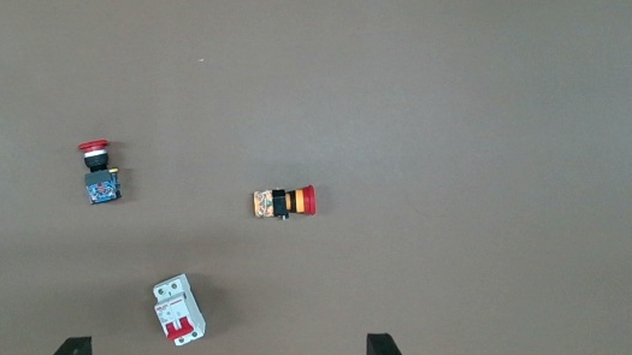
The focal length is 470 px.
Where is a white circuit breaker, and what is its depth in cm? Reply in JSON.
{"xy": [178, 313], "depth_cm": 54.5}
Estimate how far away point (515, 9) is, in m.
0.619
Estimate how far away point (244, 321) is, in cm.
61.0
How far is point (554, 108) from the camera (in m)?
0.617
